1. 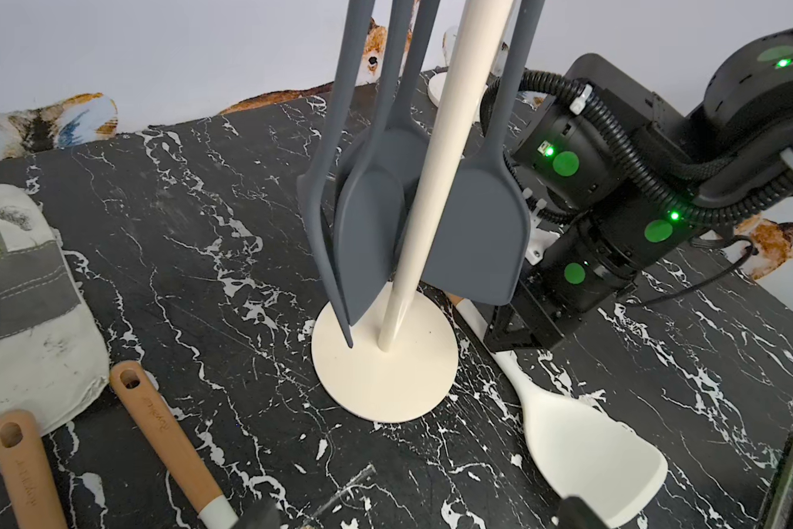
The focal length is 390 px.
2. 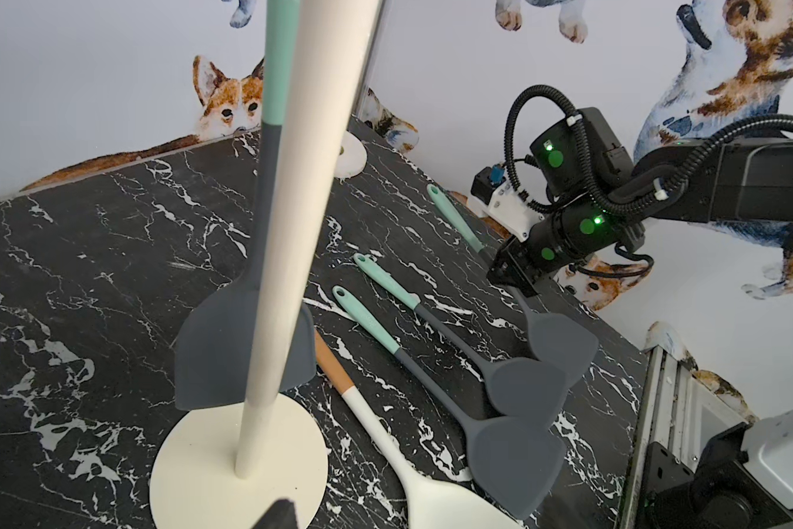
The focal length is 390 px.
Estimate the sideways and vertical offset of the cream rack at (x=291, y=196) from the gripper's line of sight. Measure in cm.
left: 4.3, up: 5.6
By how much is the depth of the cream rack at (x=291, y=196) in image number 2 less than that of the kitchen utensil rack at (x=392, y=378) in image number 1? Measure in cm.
22.1
